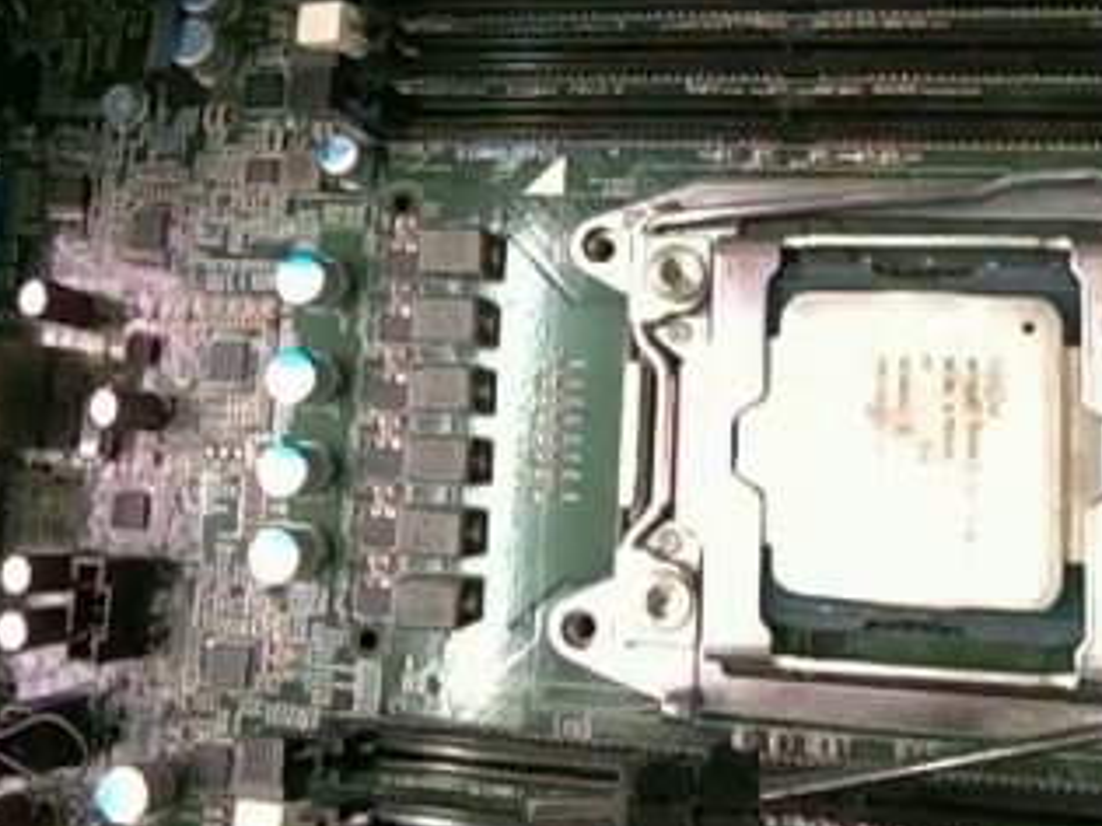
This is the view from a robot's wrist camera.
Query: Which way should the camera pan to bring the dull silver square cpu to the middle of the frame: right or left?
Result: right
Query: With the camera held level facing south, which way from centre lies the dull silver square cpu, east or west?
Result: west
